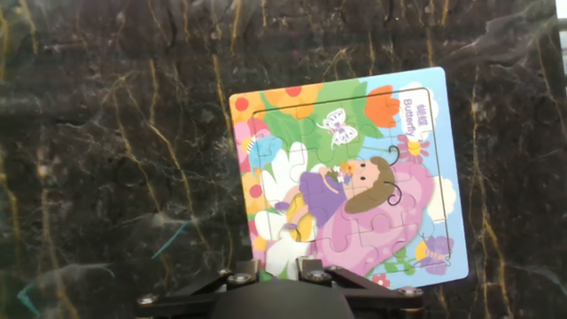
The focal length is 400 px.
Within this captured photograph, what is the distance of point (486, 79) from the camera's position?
281 millimetres

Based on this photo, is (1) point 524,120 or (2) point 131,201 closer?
(2) point 131,201

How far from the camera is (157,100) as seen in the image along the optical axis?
26.1 centimetres

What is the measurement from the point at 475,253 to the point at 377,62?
0.15 m

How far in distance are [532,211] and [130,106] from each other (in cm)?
28.8

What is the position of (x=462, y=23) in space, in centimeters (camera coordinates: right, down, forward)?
(12.2, -9.1, 27.8)

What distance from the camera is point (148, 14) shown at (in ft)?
0.85

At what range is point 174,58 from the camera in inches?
10.27

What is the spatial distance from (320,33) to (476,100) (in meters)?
0.12

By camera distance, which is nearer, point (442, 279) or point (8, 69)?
point (8, 69)

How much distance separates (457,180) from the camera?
28.2cm

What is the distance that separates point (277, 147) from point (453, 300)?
0.17m

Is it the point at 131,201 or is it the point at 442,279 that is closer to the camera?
the point at 131,201

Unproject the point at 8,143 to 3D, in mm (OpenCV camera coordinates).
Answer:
(-175, -8, 253)

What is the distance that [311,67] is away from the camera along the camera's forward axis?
0.884ft

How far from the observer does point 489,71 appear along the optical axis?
281mm

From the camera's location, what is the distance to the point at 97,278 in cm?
26.2

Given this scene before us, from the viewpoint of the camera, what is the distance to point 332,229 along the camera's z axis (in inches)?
10.73

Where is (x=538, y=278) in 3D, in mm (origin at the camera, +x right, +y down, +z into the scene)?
(184, 89, 292)

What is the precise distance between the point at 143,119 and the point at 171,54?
0.151ft

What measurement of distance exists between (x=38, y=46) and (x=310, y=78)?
6.84 inches
